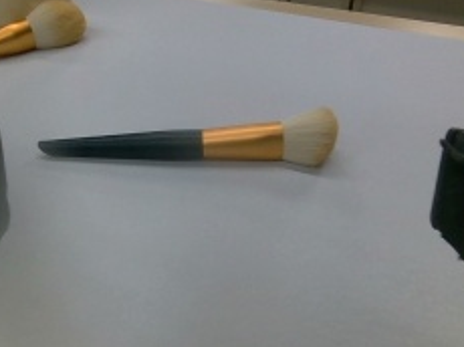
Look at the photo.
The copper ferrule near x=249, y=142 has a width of 18 mm.
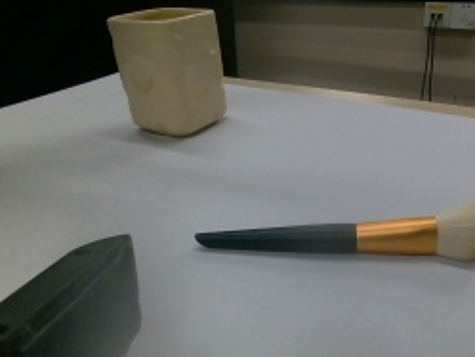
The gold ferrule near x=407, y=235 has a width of 19 mm.
